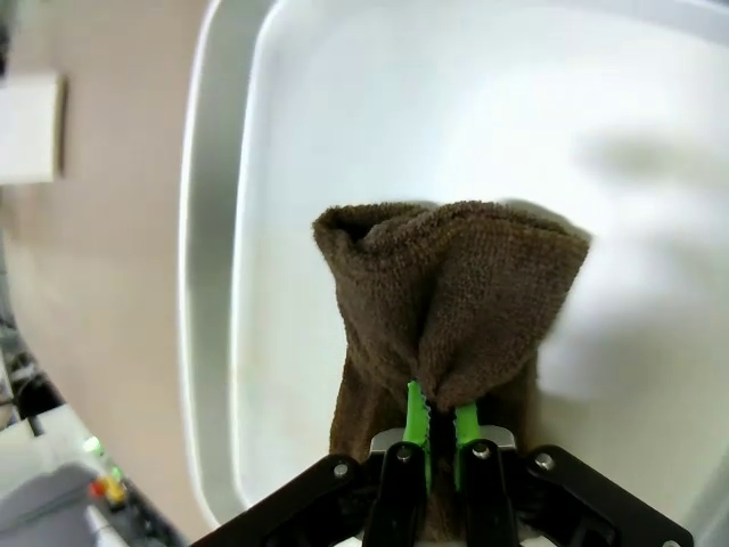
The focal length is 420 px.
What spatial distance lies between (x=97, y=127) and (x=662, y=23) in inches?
14.86

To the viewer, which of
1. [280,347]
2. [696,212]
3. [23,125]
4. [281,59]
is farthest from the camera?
[23,125]

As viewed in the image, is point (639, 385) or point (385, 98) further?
point (385, 98)

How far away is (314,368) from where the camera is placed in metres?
0.199

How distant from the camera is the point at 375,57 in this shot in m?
0.149

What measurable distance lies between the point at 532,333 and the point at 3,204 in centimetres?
86.7

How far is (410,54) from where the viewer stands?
0.463ft

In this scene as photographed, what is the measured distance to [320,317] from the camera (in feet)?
0.622

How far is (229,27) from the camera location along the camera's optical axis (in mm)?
168

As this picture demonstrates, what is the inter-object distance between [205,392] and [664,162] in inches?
9.87

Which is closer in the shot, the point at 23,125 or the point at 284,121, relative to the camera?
the point at 284,121

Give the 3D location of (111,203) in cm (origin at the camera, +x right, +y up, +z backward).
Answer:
(-19.5, 6.6, -28.4)

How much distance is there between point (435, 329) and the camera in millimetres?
125

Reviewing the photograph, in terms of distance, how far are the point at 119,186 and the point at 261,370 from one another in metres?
0.185

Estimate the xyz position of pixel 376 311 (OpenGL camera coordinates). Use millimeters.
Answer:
(6, -8, -132)

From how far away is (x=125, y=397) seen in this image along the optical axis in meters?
0.342

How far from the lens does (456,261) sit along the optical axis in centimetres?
12.2

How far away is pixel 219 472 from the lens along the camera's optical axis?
255mm

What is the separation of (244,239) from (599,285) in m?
0.164

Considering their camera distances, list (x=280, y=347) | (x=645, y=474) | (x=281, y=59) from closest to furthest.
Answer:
(x=645, y=474)
(x=281, y=59)
(x=280, y=347)

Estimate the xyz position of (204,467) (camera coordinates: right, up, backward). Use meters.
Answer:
(-0.103, -0.121, -0.247)

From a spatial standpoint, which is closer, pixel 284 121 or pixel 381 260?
pixel 381 260

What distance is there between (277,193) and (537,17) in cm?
13.5
